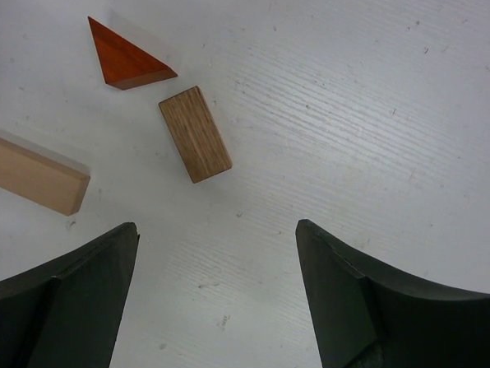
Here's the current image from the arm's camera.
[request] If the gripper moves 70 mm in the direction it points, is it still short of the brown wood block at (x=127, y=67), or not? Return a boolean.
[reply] true
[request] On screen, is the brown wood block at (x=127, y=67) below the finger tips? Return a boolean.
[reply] false
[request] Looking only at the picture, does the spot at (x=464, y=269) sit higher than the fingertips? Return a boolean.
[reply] false
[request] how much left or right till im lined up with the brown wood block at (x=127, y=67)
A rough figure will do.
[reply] left 57 mm
